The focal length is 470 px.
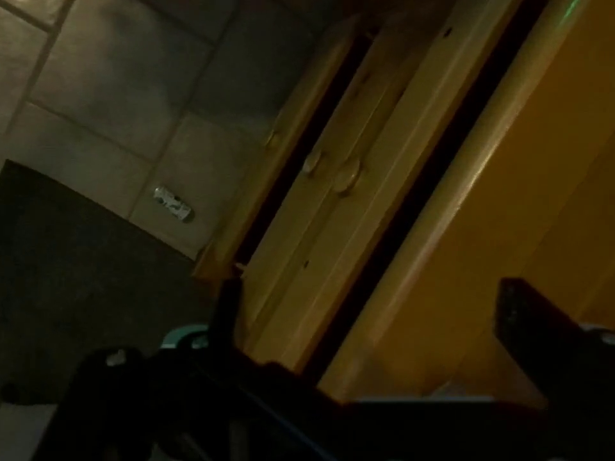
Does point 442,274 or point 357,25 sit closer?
point 442,274

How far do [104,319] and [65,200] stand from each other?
31.9cm

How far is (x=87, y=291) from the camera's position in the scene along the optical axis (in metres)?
1.162

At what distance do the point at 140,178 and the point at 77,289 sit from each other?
0.324 metres

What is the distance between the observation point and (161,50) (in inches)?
42.61

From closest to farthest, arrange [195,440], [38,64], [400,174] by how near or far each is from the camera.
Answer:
[195,440] → [400,174] → [38,64]

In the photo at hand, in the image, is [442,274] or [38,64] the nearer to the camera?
[442,274]

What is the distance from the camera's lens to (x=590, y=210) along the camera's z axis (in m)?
0.379

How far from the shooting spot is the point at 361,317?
1.258ft

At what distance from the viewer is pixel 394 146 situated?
1.624ft

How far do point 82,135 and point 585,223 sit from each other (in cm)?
105.2

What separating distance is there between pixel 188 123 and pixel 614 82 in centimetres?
94.8

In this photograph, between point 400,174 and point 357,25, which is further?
point 357,25

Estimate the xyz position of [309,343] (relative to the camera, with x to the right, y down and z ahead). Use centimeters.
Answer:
(0.2, 11.0, 45.5)

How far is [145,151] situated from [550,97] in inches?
38.24

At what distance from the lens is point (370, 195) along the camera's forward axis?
489 mm

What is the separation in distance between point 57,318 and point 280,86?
810 millimetres

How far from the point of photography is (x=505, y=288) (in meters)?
0.158

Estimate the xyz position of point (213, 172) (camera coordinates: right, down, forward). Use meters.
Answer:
(-0.239, -0.146, 1.175)

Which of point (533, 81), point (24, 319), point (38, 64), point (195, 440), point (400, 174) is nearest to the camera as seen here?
point (195, 440)

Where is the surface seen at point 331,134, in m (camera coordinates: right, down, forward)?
(0.037, -0.152, 0.751)

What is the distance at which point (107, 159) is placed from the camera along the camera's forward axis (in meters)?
1.111

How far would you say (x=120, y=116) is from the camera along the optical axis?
109.6 cm
